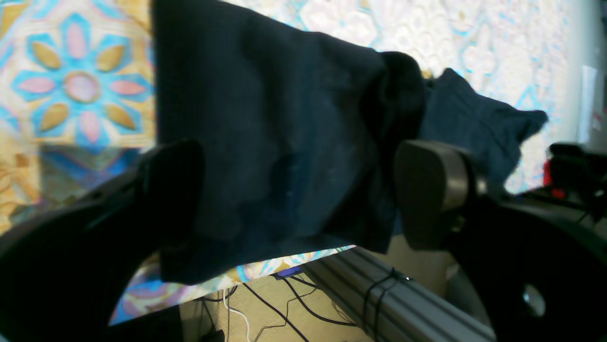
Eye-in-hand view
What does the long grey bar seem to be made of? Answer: It looks like metal, probably aluminium.
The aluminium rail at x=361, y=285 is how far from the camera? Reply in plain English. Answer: It's 0.308m away.
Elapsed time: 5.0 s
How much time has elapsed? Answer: 5.0 s
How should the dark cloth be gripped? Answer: Pinch it gently at an edge or corner and lift slowly so it doesn't bunch up.
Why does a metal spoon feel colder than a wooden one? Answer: Metal conducts heat away from your hand faster than wood does.
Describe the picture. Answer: A dark, partly folded cloth lies on a colourful patterned surface between two black gripper fingers, with a metal bar and loose cables below.
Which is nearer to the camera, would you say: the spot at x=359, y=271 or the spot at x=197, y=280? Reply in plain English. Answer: The spot at x=197, y=280 is closer to the camera.
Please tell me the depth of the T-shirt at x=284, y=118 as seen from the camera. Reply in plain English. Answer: Its depth is about 0.168m.
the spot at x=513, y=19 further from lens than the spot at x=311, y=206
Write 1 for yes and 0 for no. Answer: 1
